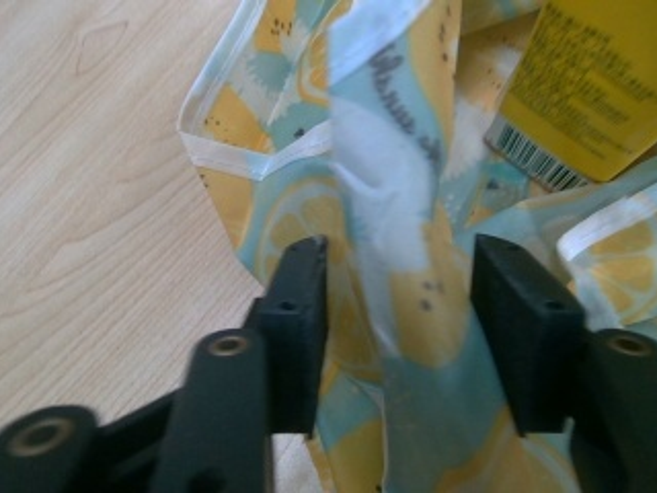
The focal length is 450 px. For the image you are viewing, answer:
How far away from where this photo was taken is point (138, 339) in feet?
0.543

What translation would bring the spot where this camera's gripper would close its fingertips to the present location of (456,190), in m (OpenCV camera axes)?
(0.031, -0.028, 0.047)

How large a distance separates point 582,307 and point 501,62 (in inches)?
5.12

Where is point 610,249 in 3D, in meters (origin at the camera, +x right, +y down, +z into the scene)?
(0.084, 0.001, 0.128)

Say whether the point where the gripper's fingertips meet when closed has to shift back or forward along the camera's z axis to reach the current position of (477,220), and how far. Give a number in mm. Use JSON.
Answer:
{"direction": "forward", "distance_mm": 41}

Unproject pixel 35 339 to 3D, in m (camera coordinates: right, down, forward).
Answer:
(-0.109, 0.035, 0.171)

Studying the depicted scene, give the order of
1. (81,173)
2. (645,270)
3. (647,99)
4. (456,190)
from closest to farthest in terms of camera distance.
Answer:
1. (647,99)
2. (645,270)
3. (456,190)
4. (81,173)

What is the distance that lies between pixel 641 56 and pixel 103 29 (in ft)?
0.674

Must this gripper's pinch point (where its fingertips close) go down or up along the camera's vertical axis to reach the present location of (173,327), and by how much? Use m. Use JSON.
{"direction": "down", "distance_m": 0.022}

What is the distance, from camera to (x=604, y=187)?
131mm

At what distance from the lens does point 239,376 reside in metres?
0.064

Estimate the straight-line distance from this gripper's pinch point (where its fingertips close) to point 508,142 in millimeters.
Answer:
73

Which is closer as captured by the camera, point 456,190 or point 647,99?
point 647,99

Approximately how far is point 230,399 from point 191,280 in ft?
0.376

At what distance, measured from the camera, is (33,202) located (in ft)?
0.607

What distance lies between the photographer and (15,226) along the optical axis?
0.602 feet

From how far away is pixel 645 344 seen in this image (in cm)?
6.6

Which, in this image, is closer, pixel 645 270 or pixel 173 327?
pixel 645 270

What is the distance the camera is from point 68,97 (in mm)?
194

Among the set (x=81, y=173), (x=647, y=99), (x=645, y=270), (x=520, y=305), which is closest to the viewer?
(x=520, y=305)

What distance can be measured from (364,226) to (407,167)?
0.042 ft

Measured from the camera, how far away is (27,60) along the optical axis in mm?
202

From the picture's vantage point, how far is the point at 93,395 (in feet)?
0.535

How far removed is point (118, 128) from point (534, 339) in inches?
7.05

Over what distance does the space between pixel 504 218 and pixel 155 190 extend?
13.1cm

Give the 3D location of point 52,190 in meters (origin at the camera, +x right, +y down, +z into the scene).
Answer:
(-0.111, -0.023, 0.185)

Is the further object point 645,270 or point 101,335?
point 101,335
